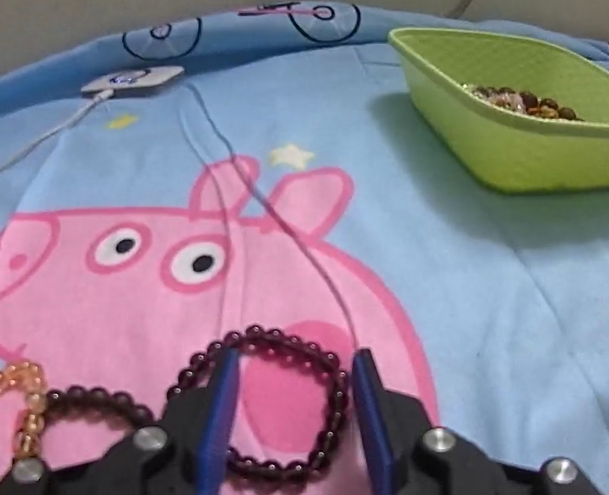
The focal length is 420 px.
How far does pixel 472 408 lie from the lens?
12.2cm

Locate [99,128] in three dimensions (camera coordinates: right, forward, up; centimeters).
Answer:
(-15.9, 28.8, 9.5)

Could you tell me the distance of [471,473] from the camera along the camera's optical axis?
0.063 m

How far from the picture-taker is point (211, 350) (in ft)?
0.457

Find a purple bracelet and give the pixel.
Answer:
(280, 404)

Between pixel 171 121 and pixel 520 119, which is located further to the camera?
pixel 171 121

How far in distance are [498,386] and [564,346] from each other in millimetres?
37

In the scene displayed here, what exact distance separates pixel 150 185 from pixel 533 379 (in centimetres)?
21.1

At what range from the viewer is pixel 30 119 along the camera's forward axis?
0.317 m

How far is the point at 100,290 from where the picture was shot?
0.547 ft

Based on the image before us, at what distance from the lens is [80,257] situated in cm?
18.2

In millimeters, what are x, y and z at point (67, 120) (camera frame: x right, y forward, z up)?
(-201, 302, 111)

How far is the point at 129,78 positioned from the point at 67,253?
22.5cm

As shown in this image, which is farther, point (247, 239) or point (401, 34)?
point (401, 34)

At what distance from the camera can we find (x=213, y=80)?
0.337 metres

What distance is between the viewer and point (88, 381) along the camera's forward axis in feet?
0.440

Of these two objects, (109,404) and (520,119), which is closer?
(109,404)

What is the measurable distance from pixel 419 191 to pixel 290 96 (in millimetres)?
143
